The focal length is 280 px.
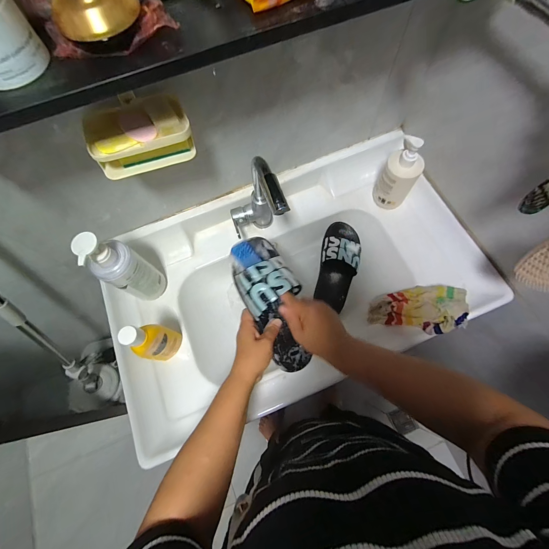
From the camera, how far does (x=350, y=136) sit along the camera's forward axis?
691mm

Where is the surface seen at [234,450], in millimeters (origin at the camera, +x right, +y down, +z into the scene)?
(-55, 241, 382)

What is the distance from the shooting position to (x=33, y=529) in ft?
3.99

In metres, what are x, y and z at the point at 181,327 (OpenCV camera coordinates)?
(-0.215, 0.123, 0.644)

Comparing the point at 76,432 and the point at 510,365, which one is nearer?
the point at 510,365

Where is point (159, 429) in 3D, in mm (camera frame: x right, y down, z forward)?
(-232, 313, 564)

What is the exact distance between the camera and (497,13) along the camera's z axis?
0.43 meters

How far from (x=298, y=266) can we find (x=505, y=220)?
472 millimetres

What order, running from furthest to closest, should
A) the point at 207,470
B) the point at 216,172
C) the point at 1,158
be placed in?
the point at 216,172, the point at 1,158, the point at 207,470

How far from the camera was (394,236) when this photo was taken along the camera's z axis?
2.250 feet

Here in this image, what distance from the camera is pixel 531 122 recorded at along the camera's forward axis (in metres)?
0.45

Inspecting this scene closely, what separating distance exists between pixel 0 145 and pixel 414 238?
0.79m

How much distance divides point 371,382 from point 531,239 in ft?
1.41

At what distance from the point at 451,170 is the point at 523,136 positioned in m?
0.15

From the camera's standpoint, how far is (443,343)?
86.1cm

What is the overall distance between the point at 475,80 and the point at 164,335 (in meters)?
0.74

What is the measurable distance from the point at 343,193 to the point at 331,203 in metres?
0.04

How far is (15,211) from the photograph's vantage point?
0.49 meters

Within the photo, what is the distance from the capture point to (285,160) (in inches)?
25.50

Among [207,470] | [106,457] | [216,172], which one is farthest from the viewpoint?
[106,457]

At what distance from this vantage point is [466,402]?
0.34 m

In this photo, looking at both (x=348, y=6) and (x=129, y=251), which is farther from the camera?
(x=129, y=251)

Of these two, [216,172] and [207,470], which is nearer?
[207,470]
